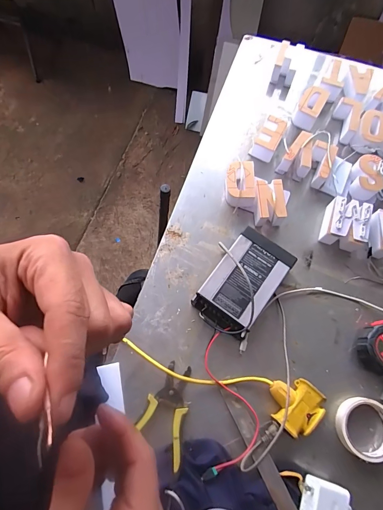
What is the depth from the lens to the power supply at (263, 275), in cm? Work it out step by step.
Edge pixels: (271, 241), (211, 325)
Real size across the line of sight ≈ 19.0 cm
Size in the image = √((271 − 211)² + (325 − 241)²) = 103 px
Focal length ≈ 310 px
Distance from the camera = focal length × real size ÷ size in the image = 310 × 19.0 ÷ 103 = 57.2 cm
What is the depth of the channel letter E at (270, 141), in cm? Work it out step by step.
Edge pixels: (278, 117), (257, 159)
Real size across the line of sight ≈ 10.1 cm
Size in the image = √((278 − 257)² + (159 − 117)²) = 47 px
Distance from the camera = focal length × real size ÷ size in the image = 310 × 10.1 ÷ 47 = 66.6 cm
